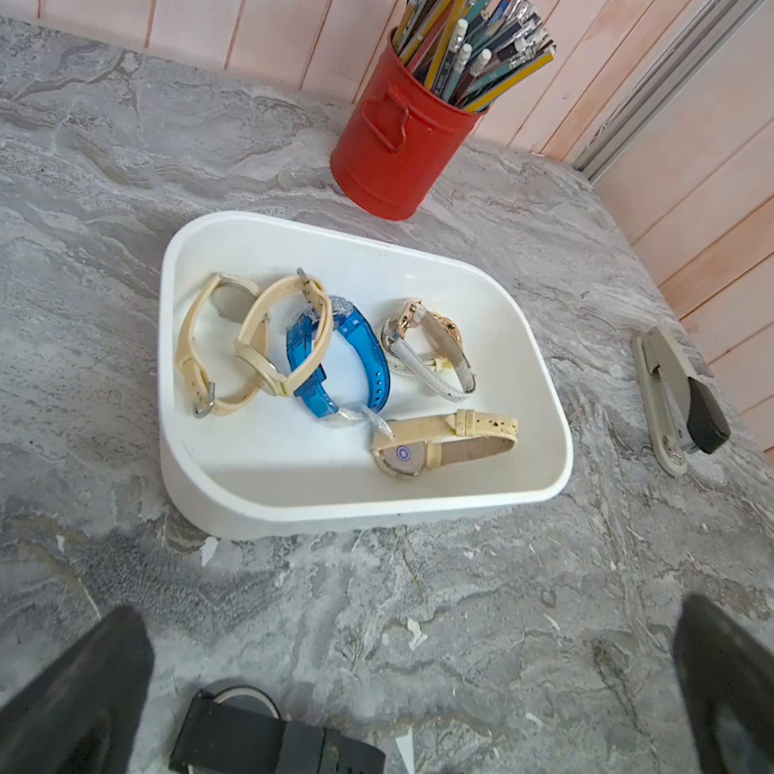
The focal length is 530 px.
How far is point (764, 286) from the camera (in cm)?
65.7
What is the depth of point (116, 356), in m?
0.284
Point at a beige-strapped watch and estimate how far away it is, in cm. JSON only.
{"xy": [189, 364], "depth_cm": 27.8}
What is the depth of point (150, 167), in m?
0.365
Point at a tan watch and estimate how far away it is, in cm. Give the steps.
Position in the image: (453, 437)
Endpoints: (373, 453), (517, 431)
Size in the image = √((517 - 373)² + (453 - 431)²) = 146 px
Physical size ≈ 8.8 cm
Depth = focal length × physical size / size in the image = 530 × 8.8 / 146 = 31.9 cm
